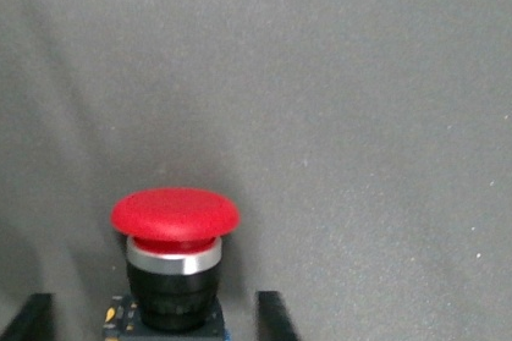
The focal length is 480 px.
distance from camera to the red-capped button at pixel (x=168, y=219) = 13 cm
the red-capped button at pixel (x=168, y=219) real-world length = 4 cm
